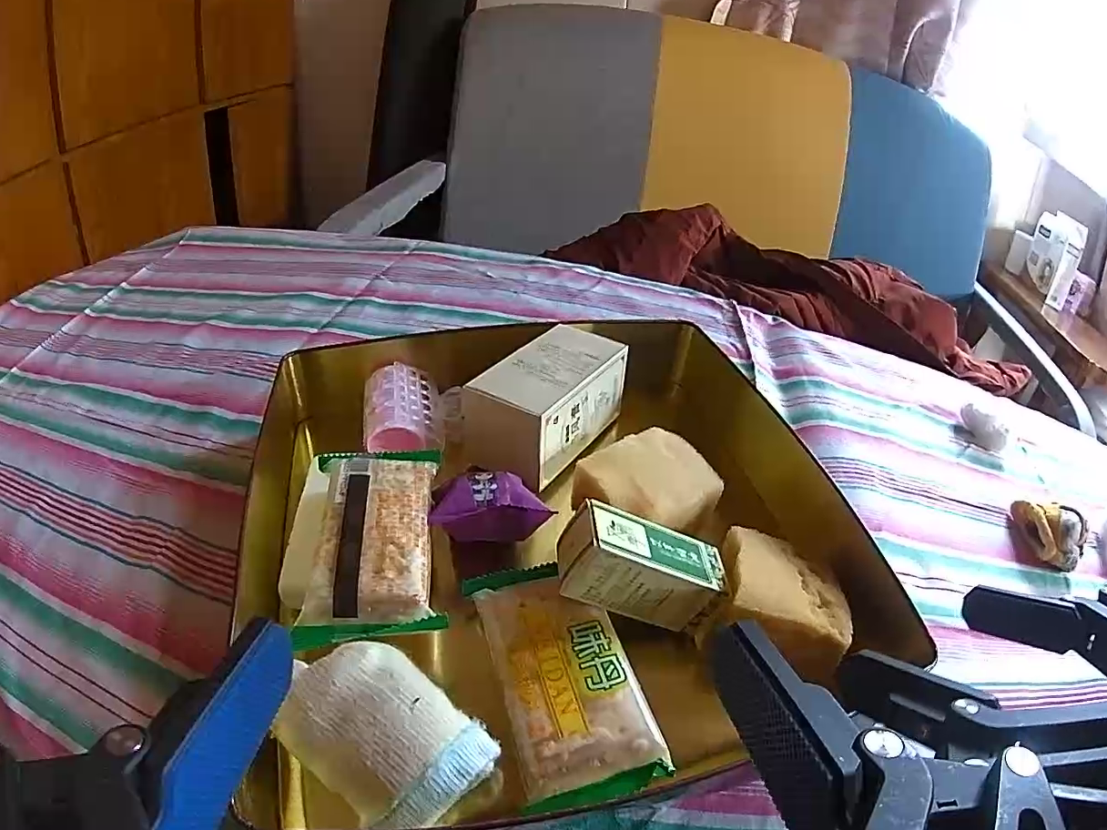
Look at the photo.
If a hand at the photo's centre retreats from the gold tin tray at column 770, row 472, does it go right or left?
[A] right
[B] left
B
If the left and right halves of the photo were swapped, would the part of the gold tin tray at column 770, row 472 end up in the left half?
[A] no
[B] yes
B
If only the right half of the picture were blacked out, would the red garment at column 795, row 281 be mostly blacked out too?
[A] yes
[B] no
A
